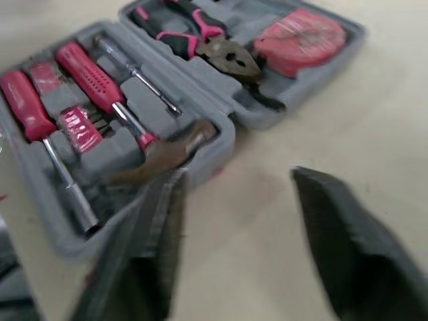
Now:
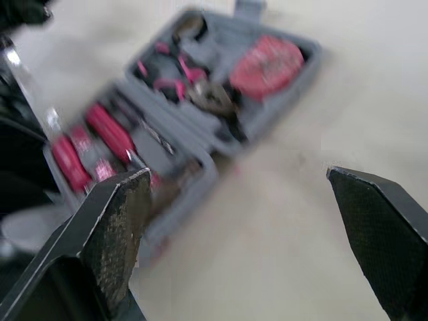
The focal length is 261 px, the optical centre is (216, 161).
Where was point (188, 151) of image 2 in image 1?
[199, 112]
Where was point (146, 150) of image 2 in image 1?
[141, 104]
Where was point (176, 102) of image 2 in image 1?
[185, 57]
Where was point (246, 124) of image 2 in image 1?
[276, 93]
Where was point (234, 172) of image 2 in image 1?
[255, 145]
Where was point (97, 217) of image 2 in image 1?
on the gripper
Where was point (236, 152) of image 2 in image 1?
[261, 122]
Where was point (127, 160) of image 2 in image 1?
[114, 115]
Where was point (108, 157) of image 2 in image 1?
[85, 106]
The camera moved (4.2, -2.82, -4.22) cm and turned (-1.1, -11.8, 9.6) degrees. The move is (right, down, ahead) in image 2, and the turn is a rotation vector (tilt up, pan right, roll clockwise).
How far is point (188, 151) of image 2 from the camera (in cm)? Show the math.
In image 1: (199, 112)
Lens distortion: small
Corrected for the turn = (199, 112) rotated by (1.1, 11.8, -9.6) degrees = (244, 106)
Disparity in x = 244 − 188 = 56 px
Pixels from centre = 244 − 216 = 28 px
Depth = (focal length × move right − pixels from centre × move ahead) ÷ disparity = (261 × 4.2 − 28 × (-4.22)) ÷ 56 = (1096.2 − (-118.16)) ÷ 56 = 1214.36 ÷ 56 = 21.7 cm
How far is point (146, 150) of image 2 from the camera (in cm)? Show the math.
In image 1: (141, 104)
Lens distortion: small
Corrected for the turn = (141, 104) rotated by (1.1, 11.8, -9.6) degrees = (188, 110)
Disparity in x = 188 − 146 = 42 px
Pixels from centre = 188 − 216 = -28 px
Depth = (focal length × move right − pixels from centre × move ahead) ÷ disparity = (261 × 4.2 − (-28) × (-4.22)) ÷ 42 = (1096.2 − 118.16) ÷ 42 = 978.04 ÷ 42 = 23.3 cm
